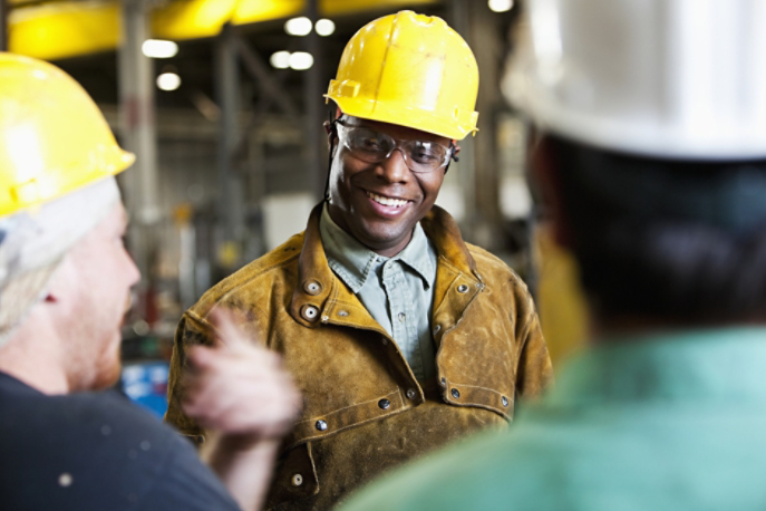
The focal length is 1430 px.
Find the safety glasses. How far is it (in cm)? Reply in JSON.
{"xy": [387, 145], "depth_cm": 201.3}
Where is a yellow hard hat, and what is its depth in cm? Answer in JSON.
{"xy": [409, 76], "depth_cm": 203.6}
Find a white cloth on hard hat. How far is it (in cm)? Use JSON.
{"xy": [10, 278], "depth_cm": 142.9}
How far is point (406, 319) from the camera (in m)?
1.988
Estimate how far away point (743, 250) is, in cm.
117.0
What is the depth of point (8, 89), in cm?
145.9
